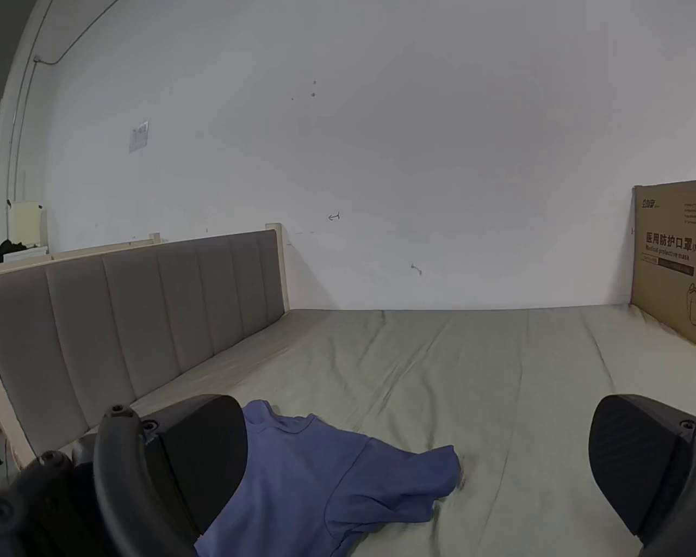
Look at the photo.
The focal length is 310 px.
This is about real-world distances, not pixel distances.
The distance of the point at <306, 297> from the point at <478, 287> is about 74.2cm.
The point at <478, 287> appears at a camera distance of 113.3cm.
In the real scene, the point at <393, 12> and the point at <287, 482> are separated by 159.2cm, point to point.
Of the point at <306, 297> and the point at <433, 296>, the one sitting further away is the point at <306, 297>.
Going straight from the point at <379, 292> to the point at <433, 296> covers 22.4cm.
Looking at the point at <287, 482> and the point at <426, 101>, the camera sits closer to the point at <287, 482>.
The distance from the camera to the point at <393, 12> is 100.6cm.
